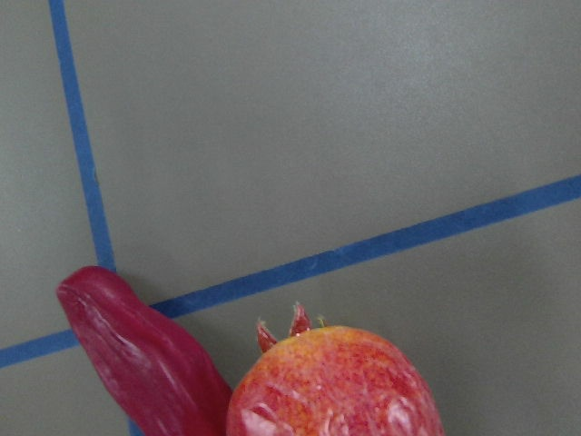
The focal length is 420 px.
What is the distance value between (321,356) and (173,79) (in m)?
0.176

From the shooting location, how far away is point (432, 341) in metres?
0.190

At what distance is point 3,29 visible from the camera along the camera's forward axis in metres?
0.271

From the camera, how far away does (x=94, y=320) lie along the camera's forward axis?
19.8 cm

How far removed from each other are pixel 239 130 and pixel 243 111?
11mm

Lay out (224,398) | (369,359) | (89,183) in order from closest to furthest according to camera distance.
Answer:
(369,359) < (224,398) < (89,183)

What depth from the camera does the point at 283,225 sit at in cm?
21.2

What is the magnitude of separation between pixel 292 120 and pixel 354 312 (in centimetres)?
10.3

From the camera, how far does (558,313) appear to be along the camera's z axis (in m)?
0.182

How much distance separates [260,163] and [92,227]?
10.3 centimetres

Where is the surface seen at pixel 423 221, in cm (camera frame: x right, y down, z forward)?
(6.3, 0.2, 19.9)

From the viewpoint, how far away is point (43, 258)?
23.9 centimetres

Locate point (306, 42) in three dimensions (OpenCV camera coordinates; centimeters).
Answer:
(0.8, -9.4, 22.5)

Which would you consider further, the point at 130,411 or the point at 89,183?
the point at 89,183

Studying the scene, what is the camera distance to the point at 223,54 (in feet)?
0.769

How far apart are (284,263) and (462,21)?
0.151m

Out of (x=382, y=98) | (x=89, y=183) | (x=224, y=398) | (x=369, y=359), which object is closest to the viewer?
(x=369, y=359)

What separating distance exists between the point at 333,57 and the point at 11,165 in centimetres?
20.2

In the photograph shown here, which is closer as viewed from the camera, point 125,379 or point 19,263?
point 125,379

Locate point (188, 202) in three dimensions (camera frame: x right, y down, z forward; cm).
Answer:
(-5.5, -0.8, 22.5)

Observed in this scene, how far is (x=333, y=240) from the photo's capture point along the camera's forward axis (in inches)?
8.11

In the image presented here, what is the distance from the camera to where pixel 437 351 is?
18.9 cm

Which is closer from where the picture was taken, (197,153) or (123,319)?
(123,319)
